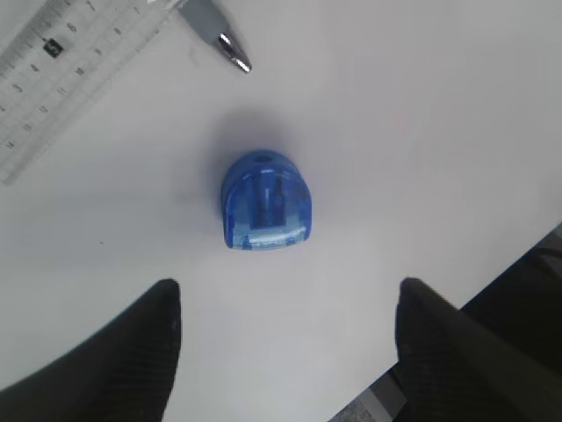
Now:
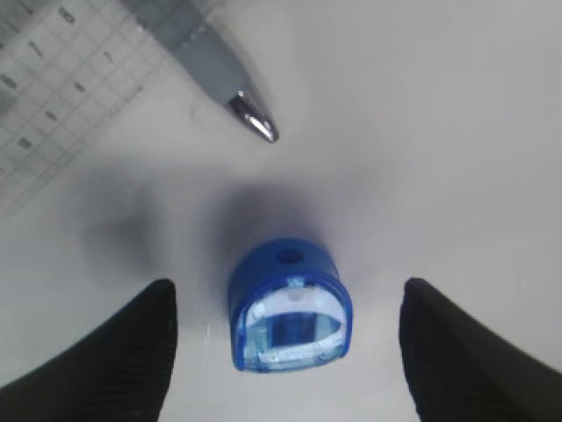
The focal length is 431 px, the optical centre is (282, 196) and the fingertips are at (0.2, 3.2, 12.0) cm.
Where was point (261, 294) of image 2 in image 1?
[241, 182]
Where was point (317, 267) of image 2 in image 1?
[283, 165]
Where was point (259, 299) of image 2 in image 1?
[240, 187]
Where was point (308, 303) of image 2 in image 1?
[278, 193]
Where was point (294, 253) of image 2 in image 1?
[267, 157]
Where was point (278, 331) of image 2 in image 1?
[257, 217]
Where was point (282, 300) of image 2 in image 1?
[258, 189]
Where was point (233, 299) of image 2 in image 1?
[223, 195]
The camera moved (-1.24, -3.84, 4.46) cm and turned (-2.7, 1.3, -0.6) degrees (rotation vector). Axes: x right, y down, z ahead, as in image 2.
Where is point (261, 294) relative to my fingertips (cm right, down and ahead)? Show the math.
Same point in image 1: (241, 182)
Lens distortion: small
With the camera's turn undone = (241, 182) rotated by (2.7, -1.3, 0.6) degrees = (231, 161)
Disparity in y = 161 - 294 = -133 px
Pixels from centre = 161 - 196 = -35 px
Depth = (focal length × move down - pixels from centre × move ahead) / disparity = (431 × (-3.84) - (-35) × 4.46) / (-133) = (-1655.04 - (-156.1)) / (-133) = -1498.94 / (-133) = 11.3 cm
Right of the camera = (x - centre x) × depth / focal length = (261 - 282) × 11.3 / 431 = -0.6 cm
Down from the camera = (y - centre y) × depth / focal length = (294 - 196) × 11.3 / 431 = 2.6 cm
From the fingertips = (right, down, depth) - fingertips = (-0.6, 2.6, 11.3) - (0.2, 3.2, 12.0) = (-0.8, -0.6, -0.7) cm
Between the fingers? yes
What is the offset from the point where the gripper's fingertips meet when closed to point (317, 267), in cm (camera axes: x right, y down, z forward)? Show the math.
Same point in image 1: (283, 165)
Lens distortion: small
With the camera's turn undone = (283, 165) rotated by (2.7, -1.3, 0.6) degrees = (274, 144)
Disparity in y = 144 - 267 = -123 px
Pixels from centre = 144 - 196 = -52 px
Depth = (focal length × move down - pixels from centre × move ahead) / disparity = (431 × (-3.84) - (-52) × 4.46) / (-123) = (-1655.04 - (-231.92)) / (-123) = -1423.12 / (-123) = 11.6 cm
Right of the camera = (x - centre x) × depth / focal length = (317 - 282) × 11.6 / 431 = 0.9 cm
Down from the camera = (y - centre y) × depth / focal length = (267 - 196) × 11.6 / 431 = 1.9 cm
From the fingertips = (right, down, depth) - fingertips = (0.9, 1.9, 11.6) - (0.2, 3.2, 12.0) = (0.7, -1.3, -0.4) cm
Between the fingers? maybe
